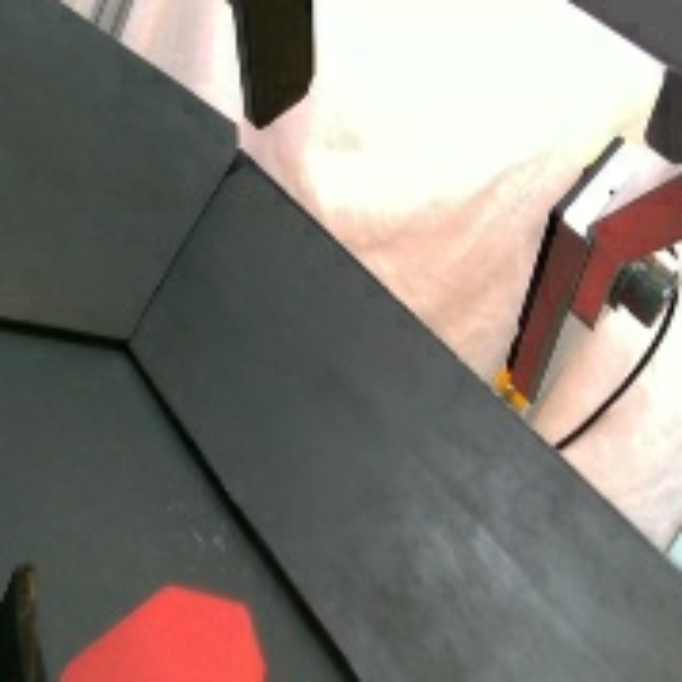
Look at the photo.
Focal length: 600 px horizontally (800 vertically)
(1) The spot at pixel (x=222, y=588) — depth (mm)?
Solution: 373 millimetres
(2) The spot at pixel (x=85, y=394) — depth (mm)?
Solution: 436 millimetres
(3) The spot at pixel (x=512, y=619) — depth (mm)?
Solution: 386 millimetres
